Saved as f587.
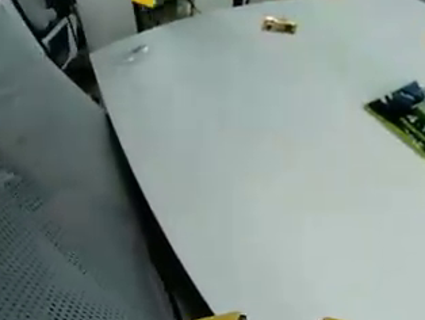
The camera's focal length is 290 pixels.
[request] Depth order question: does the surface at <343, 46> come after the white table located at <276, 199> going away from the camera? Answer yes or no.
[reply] yes
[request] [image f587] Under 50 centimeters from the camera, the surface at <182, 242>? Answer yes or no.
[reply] yes
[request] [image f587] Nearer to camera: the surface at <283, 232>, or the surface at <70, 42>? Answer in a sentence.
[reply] Between the surface at <283, 232> and the surface at <70, 42>, the one that comes first in depth is the surface at <283, 232>.
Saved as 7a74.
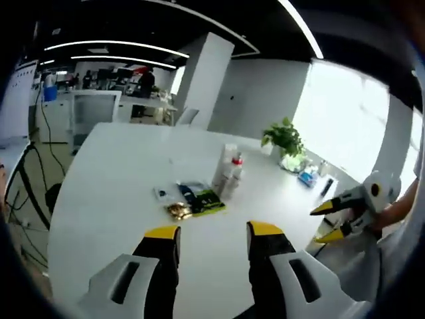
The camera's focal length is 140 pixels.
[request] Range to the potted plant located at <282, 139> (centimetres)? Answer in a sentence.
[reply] The potted plant located at <282, 139> lies at roughly 102.6 centimeters from the camera.
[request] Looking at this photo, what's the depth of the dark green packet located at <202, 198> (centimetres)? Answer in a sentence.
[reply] The dark green packet located at <202, 198> has a depth from the camera of 42.7 centimeters.
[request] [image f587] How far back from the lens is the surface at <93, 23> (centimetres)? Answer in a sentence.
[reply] Along the camera's viewing axis, the surface at <93, 23> is 154.9 centimeters out.
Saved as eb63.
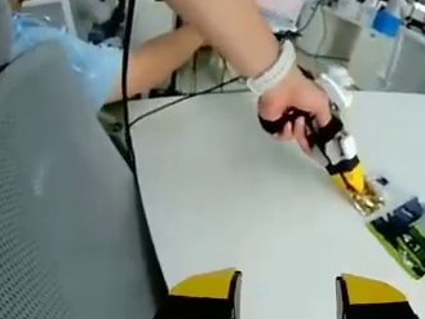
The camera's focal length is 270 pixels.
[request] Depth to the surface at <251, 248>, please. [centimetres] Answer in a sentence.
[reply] Seen from the camera, the surface at <251, 248> lies at a depth of 30.4 centimeters.
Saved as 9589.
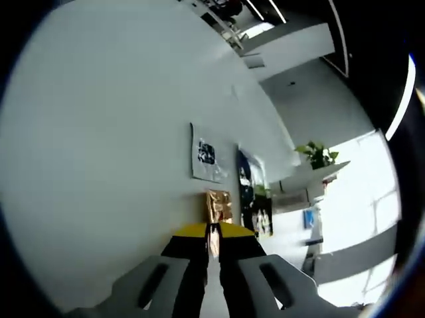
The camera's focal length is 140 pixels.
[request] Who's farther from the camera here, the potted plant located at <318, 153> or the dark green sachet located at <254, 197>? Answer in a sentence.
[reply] In this photo, of the potted plant located at <318, 153> and the dark green sachet located at <254, 197>, the more distant one is the potted plant.
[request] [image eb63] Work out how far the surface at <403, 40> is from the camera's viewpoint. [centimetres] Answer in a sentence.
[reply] The camera is separated from the surface at <403, 40> by 93.6 centimeters.
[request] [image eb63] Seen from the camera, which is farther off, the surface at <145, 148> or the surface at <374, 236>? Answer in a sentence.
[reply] For the surface at <145, 148> versus the surface at <374, 236>, the deeper object is the surface at <145, 148>.
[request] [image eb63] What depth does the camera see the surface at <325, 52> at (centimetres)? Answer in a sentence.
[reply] The z-distance from the camera to the surface at <325, 52> is 335.7 centimeters.
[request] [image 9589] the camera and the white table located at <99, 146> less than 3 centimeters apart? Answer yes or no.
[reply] no
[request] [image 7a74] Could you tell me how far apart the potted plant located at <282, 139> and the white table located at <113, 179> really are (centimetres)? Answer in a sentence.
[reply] Taking depth into account, the potted plant located at <282, 139> and the white table located at <113, 179> are 111.3 centimeters apart.
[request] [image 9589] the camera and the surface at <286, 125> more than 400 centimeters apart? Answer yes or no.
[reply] no
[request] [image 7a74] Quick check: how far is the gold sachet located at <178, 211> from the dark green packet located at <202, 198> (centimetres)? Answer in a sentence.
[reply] Between the gold sachet located at <178, 211> and the dark green packet located at <202, 198>, the distance is 9.8 centimeters.
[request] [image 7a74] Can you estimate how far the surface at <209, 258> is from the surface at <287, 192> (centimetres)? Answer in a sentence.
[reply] The Euclidean distance from the surface at <287, 192> to the surface at <209, 258> measures 55.0 centimeters.
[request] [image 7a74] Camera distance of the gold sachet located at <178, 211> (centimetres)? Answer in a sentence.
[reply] The camera is separated from the gold sachet located at <178, 211> by 35.2 centimeters.
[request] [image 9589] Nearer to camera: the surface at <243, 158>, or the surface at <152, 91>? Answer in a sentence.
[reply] In the depth comparison of the surface at <243, 158> and the surface at <152, 91>, the closer one is the surface at <152, 91>.
